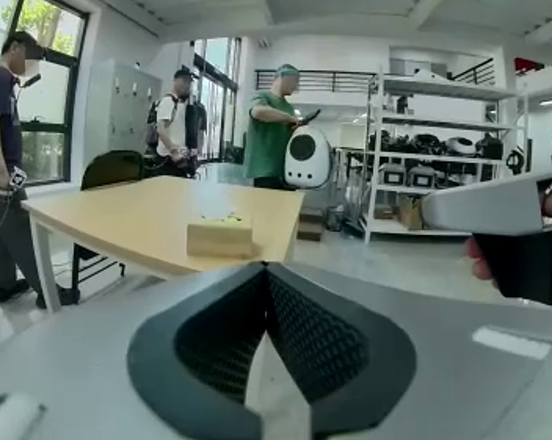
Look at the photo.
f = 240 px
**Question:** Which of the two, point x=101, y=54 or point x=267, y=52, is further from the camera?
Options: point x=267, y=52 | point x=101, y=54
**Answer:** point x=267, y=52

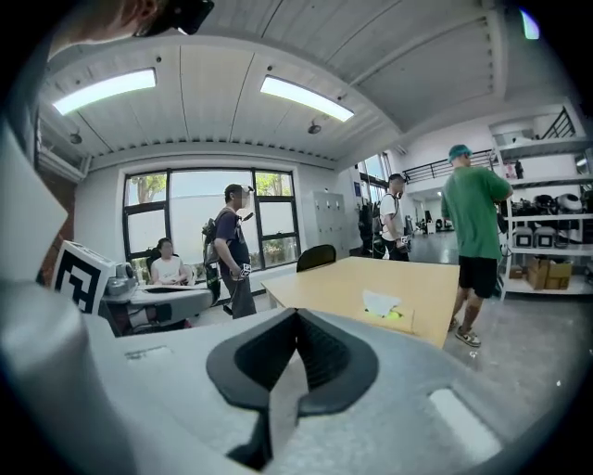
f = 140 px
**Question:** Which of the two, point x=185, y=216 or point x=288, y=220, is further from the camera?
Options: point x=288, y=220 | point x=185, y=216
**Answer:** point x=288, y=220

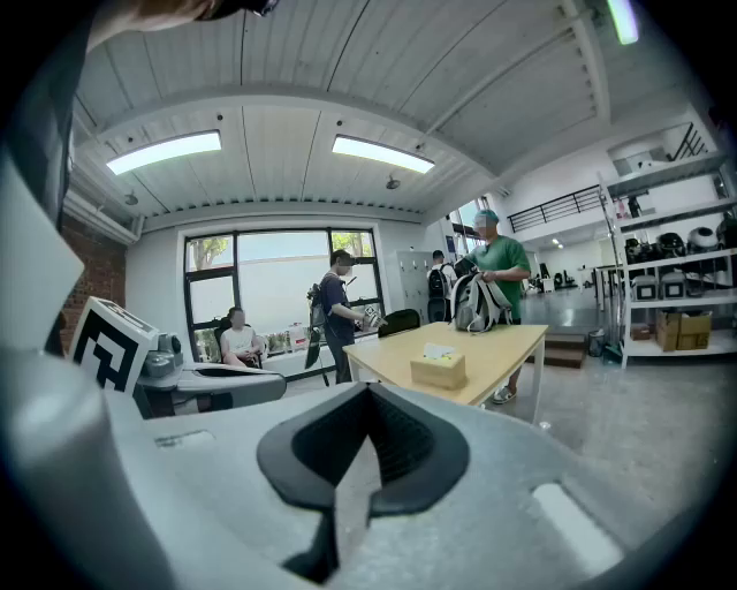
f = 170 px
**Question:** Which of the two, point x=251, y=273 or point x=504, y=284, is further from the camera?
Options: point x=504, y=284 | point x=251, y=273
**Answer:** point x=251, y=273

